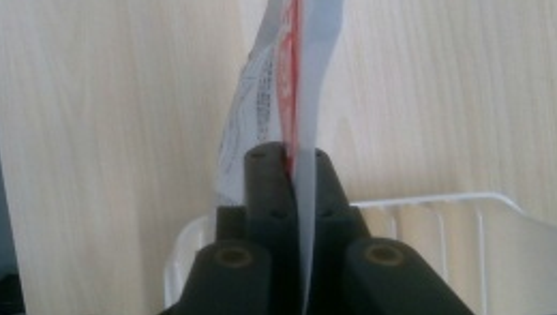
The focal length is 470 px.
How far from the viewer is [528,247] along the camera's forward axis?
1.014ft

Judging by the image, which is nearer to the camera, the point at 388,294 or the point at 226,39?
the point at 388,294

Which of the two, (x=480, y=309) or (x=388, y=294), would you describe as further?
(x=480, y=309)

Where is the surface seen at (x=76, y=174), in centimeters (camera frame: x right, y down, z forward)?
(-14.9, 1.3, 33.0)

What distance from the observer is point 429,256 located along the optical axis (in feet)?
1.169

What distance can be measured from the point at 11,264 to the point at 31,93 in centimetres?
17.4

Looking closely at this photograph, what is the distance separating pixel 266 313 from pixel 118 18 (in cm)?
31.5

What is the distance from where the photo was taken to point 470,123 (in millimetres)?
364

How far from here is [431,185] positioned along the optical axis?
0.363m

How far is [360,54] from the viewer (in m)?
0.351

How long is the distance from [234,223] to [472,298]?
12.45 inches

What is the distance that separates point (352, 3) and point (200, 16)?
0.370ft

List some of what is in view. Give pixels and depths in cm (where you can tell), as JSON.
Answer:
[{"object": "tray", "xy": [513, 245], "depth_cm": 32.1}, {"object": "pouch", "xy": [298, 52]}]

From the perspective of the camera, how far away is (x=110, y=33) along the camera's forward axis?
32.9cm

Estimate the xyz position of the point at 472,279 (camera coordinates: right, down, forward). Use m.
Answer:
(0.140, 0.089, 0.353)

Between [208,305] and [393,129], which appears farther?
[393,129]

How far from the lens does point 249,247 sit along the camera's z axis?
0.076 metres

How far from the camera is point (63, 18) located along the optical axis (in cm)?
32.4
